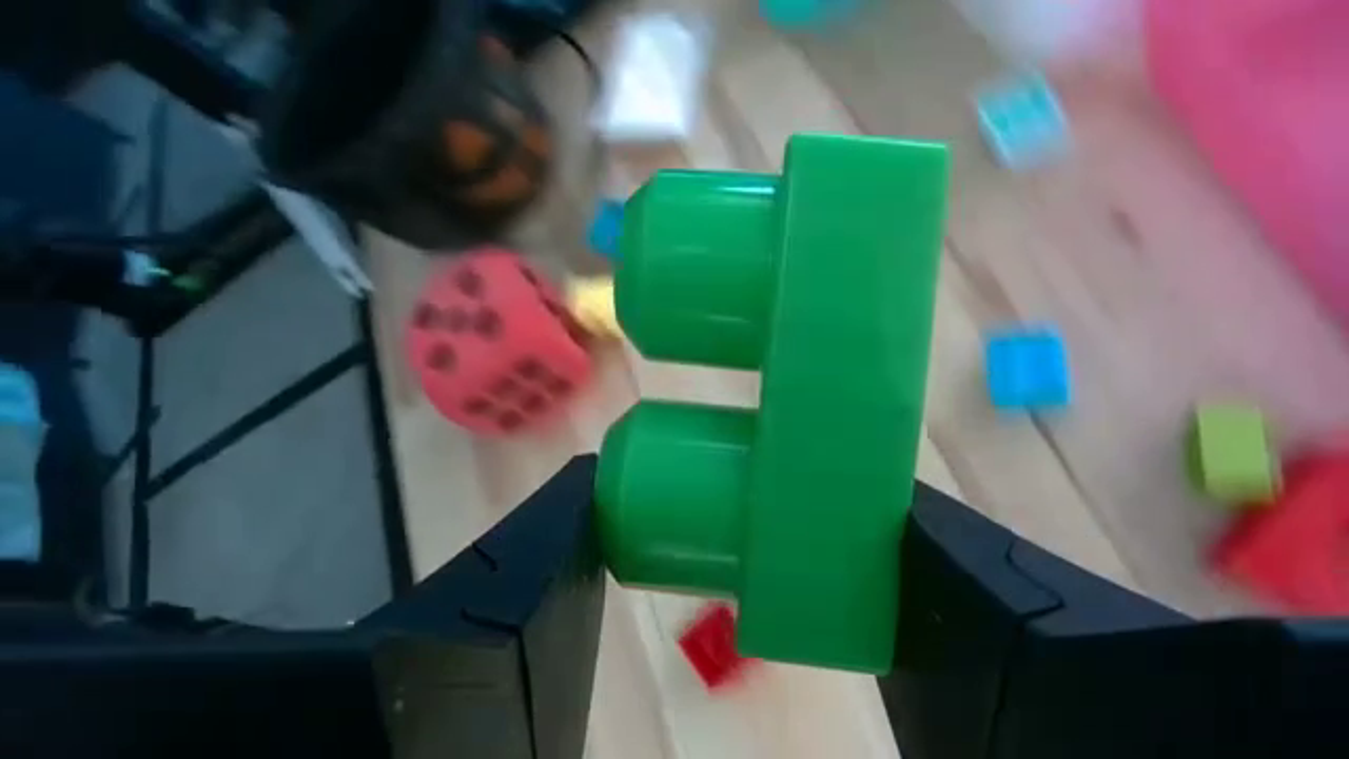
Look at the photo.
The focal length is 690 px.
<question>Relative to the photo, should the green block near <1234, 466> be pushed down or up so it arrives at the small red square block near <709, 635>?</question>
<answer>Down.</answer>
<question>In the frame, is the green block near <1234, 466> to the right or to the left of the small red square block near <709, 635>?</question>
<answer>Right.</answer>
